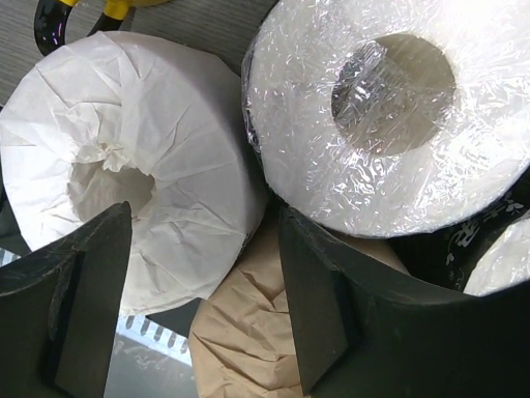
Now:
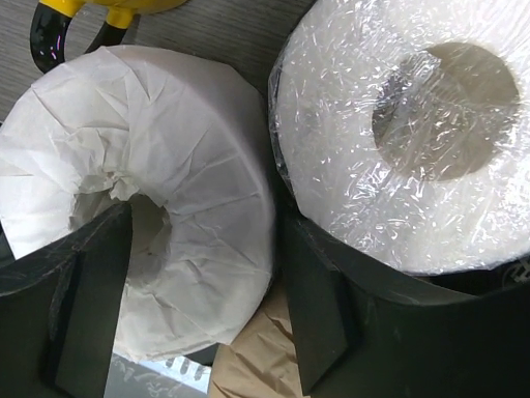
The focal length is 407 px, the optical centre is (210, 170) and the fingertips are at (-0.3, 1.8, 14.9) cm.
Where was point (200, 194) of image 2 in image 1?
[183, 163]
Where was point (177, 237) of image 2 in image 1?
[162, 201]
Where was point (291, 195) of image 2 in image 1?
[259, 163]
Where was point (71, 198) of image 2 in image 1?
[69, 166]
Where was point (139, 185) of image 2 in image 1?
[129, 155]
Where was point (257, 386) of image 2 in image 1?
[231, 333]
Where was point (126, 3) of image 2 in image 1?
out of view
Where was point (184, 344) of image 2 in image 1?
[167, 299]
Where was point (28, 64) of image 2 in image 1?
[29, 52]
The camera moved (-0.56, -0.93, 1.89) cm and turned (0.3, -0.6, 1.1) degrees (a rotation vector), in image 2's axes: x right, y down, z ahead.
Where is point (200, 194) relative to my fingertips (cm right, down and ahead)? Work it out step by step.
In image 1: (183, 163)
Lens distortion: small
With the camera's turn undone = (183, 163) rotated by (-0.3, 0.6, -1.1) degrees = (187, 166)
Shift in y = 166 - 194 = -28 px
Pixels from centre = 166 - 170 = -4 px
Depth = (focal length * move down - pixels from centre * move ahead) / shift = (407 * (-0.93) - (-4) * 1.89) / (-28) = (-378.51 - (-7.56)) / (-28) = -370.95 / (-28) = 13.2 cm
Right of the camera = (x - centre x) * depth / focal length = (200 - 210) * 13.2 / 407 = -0.3 cm
Down from the camera = (y - centre y) * depth / focal length = (194 - 170) * 13.2 / 407 = 0.8 cm
Offset = (right, down, depth) - fingertips = (-0.3, 0.8, 13.2) - (-0.3, 1.8, 14.9) = (0.0, -1.0, -1.7) cm
Between the fingers? no
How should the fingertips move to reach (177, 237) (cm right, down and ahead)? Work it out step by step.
In image 1: (162, 201)
Lens distortion: small
With the camera's turn undone = (162, 201) rotated by (-0.3, 0.6, -1.1) degrees = (167, 204)
Shift in y = 204 - 237 = -33 px
Pixels from centre = 204 - 170 = 34 px
Depth = (focal length * move down - pixels from centre * move ahead) / shift = (407 * (-0.93) - 34 * 1.89) / (-33) = (-378.51 - 64.26) / (-33) = -442.77 / (-33) = 13.4 cm
Right of the camera = (x - centre x) * depth / focal length = (177 - 210) * 13.4 / 407 = -1.1 cm
Down from the camera = (y - centre y) * depth / focal length = (237 - 170) * 13.4 / 407 = 2.2 cm
Offset = (right, down, depth) - fingertips = (-1.1, 2.2, 13.4) - (-0.3, 1.8, 14.9) = (-0.8, 0.4, -1.5) cm
Between the fingers? yes
